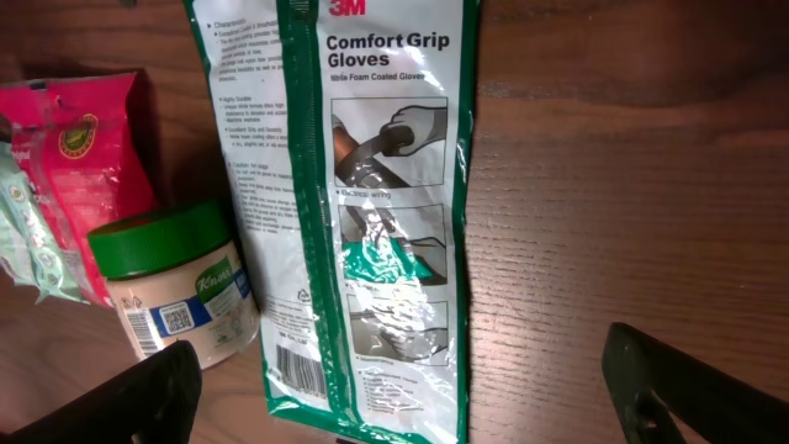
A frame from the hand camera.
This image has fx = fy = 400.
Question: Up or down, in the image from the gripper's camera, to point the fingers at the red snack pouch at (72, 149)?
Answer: up

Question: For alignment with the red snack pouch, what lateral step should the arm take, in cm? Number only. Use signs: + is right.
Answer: -18.4

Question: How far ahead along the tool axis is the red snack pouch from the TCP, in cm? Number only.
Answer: 15.0

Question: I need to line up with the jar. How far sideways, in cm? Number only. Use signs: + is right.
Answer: -10.9

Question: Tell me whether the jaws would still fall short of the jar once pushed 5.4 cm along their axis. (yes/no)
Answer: yes

